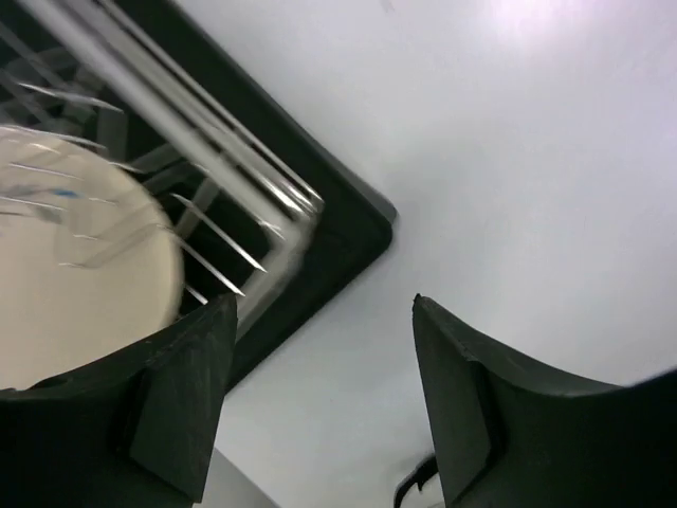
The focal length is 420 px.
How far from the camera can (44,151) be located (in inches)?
11.59

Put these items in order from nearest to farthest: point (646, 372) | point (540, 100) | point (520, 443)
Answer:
point (520, 443), point (540, 100), point (646, 372)

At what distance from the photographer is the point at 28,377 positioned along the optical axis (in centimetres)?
27.3

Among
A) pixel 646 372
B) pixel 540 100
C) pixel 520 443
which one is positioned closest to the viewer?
pixel 520 443

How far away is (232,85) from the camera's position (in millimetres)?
252

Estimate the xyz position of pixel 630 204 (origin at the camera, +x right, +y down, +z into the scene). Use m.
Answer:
(0.172, -0.030, 0.244)

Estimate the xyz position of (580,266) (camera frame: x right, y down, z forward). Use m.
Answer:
(0.153, 0.008, 0.265)

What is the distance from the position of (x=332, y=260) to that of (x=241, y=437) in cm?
26.8

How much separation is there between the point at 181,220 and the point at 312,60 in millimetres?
145

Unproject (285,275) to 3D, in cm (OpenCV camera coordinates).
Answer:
(-4.0, 1.5, 29.2)

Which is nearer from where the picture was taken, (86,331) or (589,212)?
(589,212)

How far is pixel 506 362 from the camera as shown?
8.5 centimetres

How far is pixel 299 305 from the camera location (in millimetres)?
296

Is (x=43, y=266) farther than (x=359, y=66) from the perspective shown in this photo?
Yes

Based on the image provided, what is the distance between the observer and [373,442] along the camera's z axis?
37.7 cm

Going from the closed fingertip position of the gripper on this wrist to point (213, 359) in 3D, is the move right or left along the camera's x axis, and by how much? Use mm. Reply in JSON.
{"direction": "left", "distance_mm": 31}

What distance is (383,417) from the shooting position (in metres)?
0.36

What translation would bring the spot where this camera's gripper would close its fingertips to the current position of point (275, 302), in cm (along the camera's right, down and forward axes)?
(-4.2, 1.6, 15.3)

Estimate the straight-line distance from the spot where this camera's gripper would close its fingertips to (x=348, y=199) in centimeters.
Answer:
11.9

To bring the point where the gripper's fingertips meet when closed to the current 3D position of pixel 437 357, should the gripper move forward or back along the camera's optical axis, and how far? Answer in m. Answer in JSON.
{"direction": "back", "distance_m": 0.038}

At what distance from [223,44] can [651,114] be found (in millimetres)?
269

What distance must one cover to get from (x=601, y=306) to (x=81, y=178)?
369mm

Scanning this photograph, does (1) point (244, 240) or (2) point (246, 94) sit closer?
(2) point (246, 94)

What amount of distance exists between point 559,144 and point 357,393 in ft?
0.82

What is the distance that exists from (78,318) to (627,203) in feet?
1.20

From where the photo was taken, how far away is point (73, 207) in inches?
11.75

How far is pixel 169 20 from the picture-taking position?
0.811 ft
